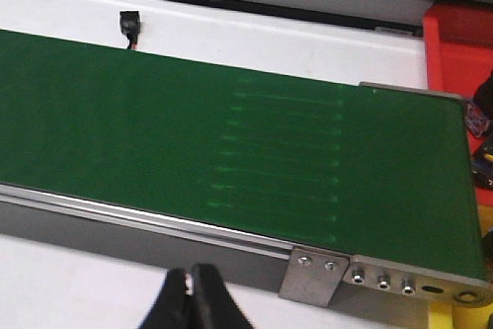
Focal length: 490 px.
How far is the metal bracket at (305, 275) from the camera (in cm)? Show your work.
Real size ≈ 3.3 cm
Opposite edges: (285, 271), (339, 283)
Size in the image = √((339 - 285)² + (283 - 271)²) = 55 px
Depth = focal length × real size / size in the image = 490 × 3.3 / 55 = 29.4 cm
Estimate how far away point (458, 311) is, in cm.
33.3
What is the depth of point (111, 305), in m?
0.340
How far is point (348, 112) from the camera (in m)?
0.355
